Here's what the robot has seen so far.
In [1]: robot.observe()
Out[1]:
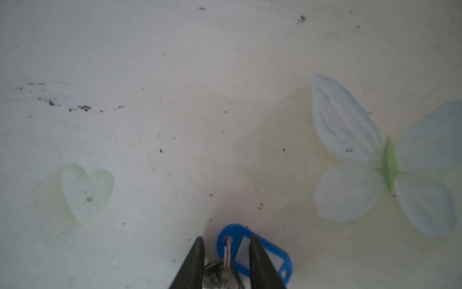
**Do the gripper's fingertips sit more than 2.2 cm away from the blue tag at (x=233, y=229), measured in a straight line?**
No

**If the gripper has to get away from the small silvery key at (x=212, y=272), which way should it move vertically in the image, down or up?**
Up

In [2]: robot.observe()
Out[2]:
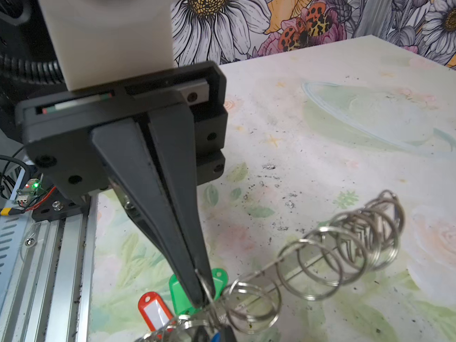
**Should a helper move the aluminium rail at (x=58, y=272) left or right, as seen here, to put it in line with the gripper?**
Right

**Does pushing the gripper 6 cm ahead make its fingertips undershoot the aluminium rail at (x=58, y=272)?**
Yes

